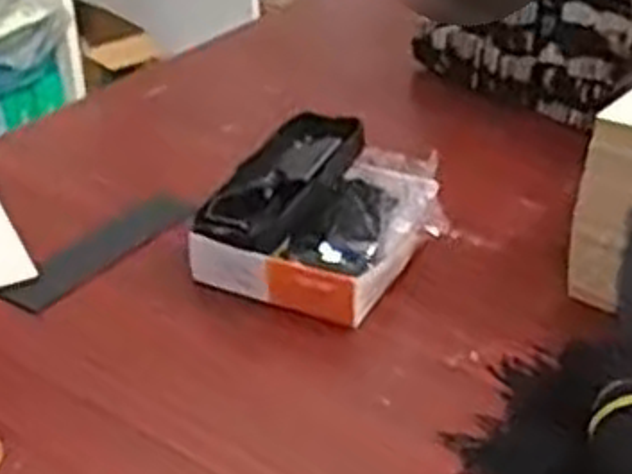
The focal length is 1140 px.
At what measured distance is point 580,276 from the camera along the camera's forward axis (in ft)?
1.912

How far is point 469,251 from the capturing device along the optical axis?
635 mm

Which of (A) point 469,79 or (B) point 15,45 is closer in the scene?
(A) point 469,79

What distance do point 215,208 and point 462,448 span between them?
0.191 m

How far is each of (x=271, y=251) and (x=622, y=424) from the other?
8.49 inches

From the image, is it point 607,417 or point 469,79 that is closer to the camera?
point 607,417

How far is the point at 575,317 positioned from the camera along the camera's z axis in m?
0.597

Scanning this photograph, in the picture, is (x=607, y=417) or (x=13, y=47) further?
(x=13, y=47)

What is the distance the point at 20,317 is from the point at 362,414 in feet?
0.620

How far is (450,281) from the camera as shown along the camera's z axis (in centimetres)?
61.0

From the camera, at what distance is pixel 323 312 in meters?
0.573

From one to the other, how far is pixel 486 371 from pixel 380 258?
0.082 meters

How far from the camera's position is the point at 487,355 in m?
0.559

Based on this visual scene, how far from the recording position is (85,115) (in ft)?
2.548

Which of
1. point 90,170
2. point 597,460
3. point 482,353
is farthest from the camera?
point 90,170

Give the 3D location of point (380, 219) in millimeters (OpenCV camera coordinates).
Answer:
(34, -9, 604)

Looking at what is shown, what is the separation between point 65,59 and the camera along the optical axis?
72.05 inches

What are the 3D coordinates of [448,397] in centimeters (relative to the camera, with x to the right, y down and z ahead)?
(6.2, 7.5, 53.3)

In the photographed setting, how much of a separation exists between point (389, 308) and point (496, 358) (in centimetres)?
6.5

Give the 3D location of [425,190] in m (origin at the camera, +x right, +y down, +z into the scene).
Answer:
(0.058, -0.025, 0.606)

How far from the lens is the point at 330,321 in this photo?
1.885ft

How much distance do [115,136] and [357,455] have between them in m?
0.342

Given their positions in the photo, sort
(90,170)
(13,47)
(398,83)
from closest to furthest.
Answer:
(90,170) → (398,83) → (13,47)
